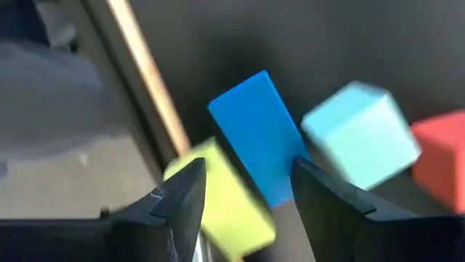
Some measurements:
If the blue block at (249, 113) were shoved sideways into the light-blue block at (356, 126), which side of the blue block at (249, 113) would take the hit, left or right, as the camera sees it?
right
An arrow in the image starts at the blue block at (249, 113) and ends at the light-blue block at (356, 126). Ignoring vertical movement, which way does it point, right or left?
right
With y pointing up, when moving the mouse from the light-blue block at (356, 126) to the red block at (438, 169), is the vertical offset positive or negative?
negative
